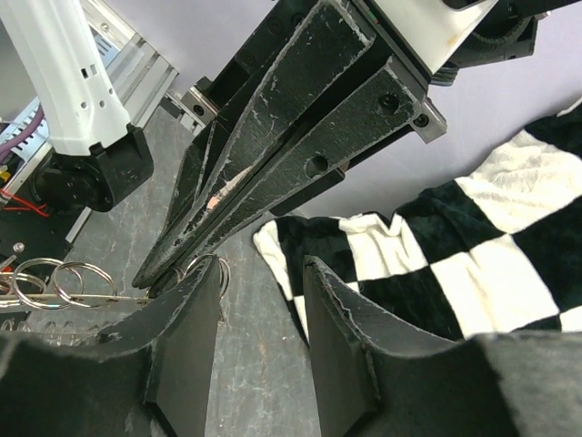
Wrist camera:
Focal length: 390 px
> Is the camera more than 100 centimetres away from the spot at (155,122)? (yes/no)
No.
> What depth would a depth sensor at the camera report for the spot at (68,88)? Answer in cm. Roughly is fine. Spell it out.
Thirty-one centimetres.
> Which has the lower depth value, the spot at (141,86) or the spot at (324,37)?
The spot at (324,37).
